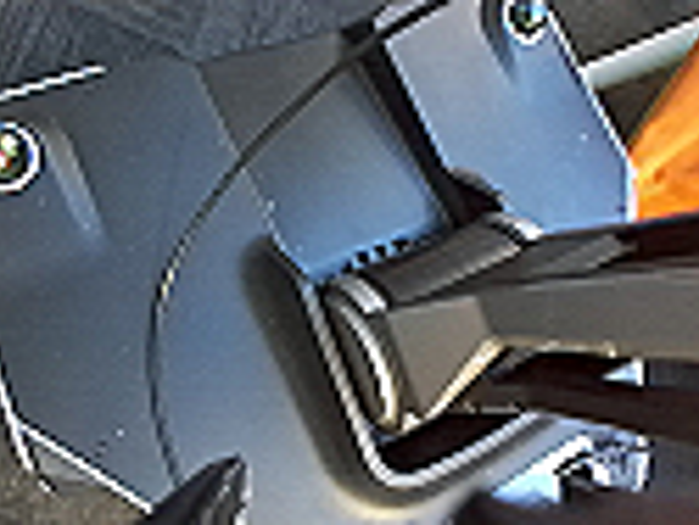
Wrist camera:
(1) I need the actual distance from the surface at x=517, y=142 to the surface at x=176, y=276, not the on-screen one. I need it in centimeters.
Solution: 36.5 cm.
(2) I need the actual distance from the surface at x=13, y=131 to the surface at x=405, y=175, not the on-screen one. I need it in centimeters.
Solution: 33.8 cm.
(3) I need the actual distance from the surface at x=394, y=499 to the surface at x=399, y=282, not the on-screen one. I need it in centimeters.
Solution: 18.0 cm.
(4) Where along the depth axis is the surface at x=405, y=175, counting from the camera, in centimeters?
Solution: 50.1 cm.
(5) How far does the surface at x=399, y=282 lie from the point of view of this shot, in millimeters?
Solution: 401 mm.
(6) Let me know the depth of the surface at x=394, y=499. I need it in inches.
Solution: 16.1 in.
